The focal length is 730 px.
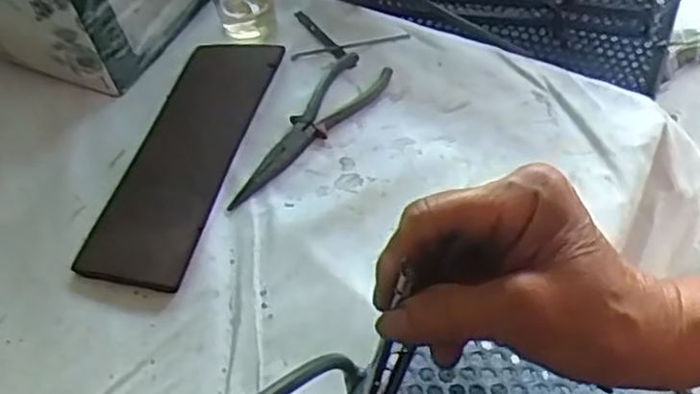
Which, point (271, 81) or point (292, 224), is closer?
point (292, 224)

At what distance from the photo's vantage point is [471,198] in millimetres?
273

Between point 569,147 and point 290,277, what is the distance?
244 millimetres

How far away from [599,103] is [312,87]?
244mm

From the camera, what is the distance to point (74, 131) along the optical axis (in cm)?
65.3

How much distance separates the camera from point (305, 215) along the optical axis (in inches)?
21.78

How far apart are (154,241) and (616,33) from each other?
20.94 inches

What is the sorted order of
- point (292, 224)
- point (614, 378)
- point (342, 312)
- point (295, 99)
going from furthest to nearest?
point (295, 99), point (292, 224), point (342, 312), point (614, 378)

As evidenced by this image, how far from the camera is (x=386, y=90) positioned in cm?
63.3

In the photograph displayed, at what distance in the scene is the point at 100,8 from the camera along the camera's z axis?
0.623m

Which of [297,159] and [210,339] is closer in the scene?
[210,339]

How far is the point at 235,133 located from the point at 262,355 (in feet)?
0.675

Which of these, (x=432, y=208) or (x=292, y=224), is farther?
(x=292, y=224)

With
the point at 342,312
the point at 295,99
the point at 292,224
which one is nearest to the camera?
the point at 342,312

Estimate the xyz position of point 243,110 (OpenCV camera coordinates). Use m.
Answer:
(-0.091, -0.074, 0.629)

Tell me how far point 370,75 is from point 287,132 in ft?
0.313

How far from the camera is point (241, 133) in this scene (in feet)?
2.005

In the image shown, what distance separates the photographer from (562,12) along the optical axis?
2.476 feet

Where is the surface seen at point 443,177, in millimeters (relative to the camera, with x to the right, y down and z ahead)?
(74, -16, 578)

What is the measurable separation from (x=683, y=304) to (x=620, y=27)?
559mm

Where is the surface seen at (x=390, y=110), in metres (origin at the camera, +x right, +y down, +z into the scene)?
(0.035, -0.074, 0.623)

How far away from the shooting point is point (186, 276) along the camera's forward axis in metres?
0.525

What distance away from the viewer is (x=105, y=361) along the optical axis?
1.620ft
